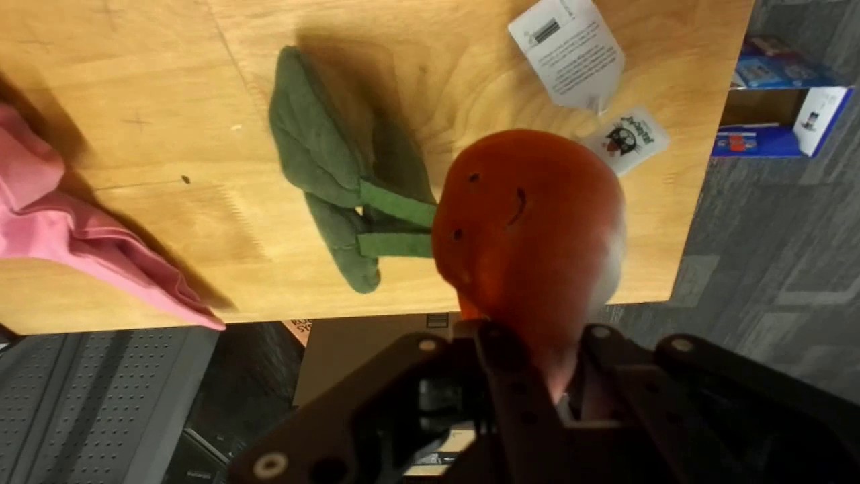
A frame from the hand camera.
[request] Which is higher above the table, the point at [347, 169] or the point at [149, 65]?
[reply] The point at [347, 169]
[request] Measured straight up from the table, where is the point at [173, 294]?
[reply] Roughly 0.7 inches
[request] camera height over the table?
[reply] Roughly 8.9 inches
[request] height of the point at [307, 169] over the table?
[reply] Roughly 1.9 inches
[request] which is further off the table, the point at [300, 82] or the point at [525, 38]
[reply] The point at [300, 82]
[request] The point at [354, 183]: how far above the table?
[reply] Roughly 2.3 inches
